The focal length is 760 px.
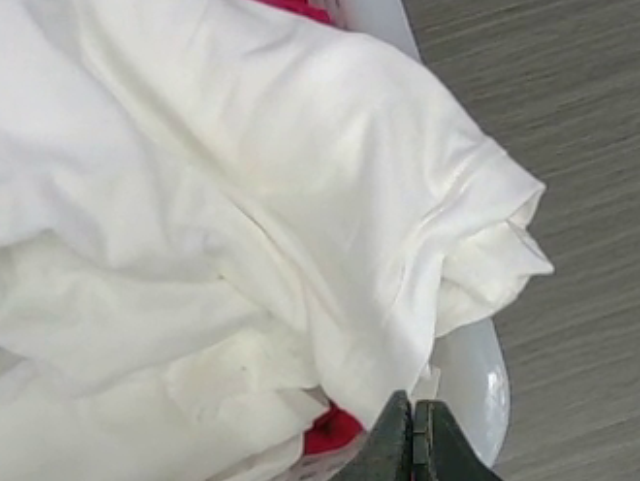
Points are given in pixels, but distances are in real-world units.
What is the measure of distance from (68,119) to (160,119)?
3.3 centimetres

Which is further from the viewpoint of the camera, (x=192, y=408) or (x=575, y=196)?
(x=575, y=196)

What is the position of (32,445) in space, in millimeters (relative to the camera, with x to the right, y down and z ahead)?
(-89, 64, 245)

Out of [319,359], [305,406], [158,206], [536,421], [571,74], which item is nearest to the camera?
[158,206]

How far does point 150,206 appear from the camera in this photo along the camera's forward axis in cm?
20.4

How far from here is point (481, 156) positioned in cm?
21.9

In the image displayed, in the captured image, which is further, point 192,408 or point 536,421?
point 536,421

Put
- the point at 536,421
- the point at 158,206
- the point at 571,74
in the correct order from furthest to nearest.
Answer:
the point at 571,74, the point at 536,421, the point at 158,206

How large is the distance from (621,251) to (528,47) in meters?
0.102

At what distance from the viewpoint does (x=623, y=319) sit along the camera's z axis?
314mm

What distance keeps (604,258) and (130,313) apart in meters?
0.204

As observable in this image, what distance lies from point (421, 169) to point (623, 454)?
0.173m

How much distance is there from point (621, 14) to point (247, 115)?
8.18 inches

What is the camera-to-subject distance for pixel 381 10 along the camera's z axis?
9.56 inches

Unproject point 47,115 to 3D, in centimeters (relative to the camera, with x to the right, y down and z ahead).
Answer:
(-6.6, -3.0, 20.3)

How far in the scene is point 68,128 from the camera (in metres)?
0.203

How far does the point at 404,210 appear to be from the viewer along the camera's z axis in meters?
0.210

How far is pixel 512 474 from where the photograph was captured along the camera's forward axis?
0.309 m

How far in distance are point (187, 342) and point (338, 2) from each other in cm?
11.9

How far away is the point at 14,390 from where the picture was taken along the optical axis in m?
0.241

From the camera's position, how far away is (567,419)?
12.19 inches

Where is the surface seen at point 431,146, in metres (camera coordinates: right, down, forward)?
(0.032, -0.027, 0.218)

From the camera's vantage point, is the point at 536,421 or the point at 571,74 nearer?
the point at 536,421
